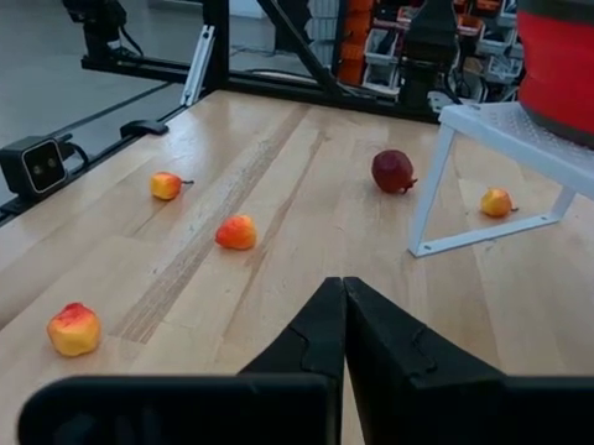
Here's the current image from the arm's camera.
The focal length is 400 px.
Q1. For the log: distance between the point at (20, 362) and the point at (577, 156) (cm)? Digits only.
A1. 36

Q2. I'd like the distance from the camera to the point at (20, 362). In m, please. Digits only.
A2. 0.24

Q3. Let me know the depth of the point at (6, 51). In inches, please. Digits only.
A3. 149

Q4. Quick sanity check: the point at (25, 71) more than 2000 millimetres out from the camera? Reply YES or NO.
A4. YES

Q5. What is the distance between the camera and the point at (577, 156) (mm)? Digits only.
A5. 235

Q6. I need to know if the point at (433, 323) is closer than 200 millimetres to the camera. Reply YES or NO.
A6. NO

